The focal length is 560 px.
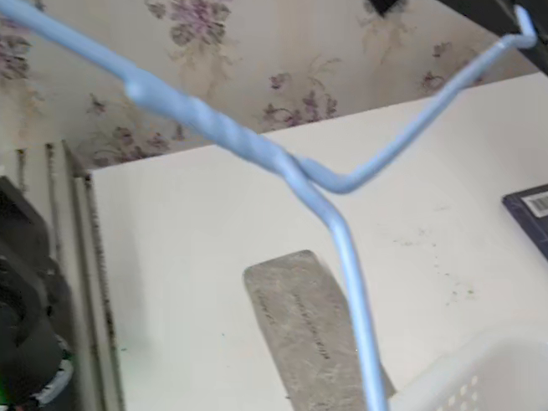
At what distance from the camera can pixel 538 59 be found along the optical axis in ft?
0.822

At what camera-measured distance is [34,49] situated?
2.102 feet

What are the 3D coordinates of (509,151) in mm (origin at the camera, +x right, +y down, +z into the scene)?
(271, -54, 635)

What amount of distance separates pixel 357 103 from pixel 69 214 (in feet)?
1.319

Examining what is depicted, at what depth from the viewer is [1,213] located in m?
0.367

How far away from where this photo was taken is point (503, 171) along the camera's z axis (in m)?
0.608

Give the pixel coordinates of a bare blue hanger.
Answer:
[207, 116]

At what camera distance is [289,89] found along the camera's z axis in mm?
755

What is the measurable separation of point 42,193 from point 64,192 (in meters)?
0.024

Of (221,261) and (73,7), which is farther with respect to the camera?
(73,7)

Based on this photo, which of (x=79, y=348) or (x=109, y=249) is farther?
(x=109, y=249)

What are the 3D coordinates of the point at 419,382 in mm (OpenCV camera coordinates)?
(82, 92, 296)

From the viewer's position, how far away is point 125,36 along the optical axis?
2.169ft

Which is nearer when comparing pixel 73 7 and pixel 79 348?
pixel 79 348

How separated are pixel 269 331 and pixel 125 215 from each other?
0.763ft

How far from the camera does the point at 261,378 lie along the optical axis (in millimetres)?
434

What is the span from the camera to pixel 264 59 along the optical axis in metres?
0.722

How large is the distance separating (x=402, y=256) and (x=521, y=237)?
121mm
